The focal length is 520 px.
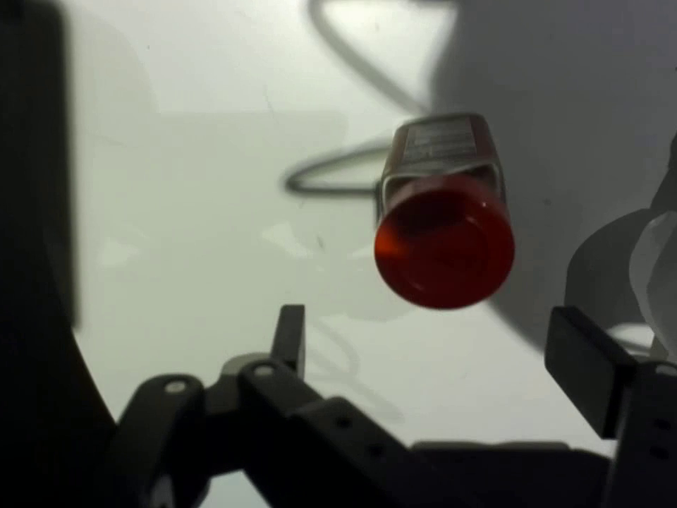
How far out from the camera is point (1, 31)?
0.888ft

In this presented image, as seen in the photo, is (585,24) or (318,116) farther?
(318,116)

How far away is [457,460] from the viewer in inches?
3.65

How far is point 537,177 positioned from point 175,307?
0.233 metres

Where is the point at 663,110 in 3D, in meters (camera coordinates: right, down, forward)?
(0.143, -0.063, 0.230)

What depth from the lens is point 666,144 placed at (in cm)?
23.6

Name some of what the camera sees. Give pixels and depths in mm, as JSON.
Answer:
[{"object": "cap", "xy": [446, 247], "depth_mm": 160}]

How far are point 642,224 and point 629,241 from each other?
1.0 cm

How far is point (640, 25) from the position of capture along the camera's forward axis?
8.54 inches

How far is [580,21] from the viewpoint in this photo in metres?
0.221

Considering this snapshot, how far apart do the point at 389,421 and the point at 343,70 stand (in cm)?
22.7

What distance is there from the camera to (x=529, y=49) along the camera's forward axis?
0.229 metres

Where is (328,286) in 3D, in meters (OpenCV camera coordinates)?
(-0.006, 0.019, 0.306)

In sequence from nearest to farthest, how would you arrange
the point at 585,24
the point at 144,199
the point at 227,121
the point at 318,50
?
the point at 585,24, the point at 318,50, the point at 227,121, the point at 144,199

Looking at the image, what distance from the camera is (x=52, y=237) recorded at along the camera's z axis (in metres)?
0.331

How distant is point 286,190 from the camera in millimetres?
283

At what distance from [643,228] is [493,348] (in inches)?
4.02

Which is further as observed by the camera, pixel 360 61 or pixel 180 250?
pixel 180 250
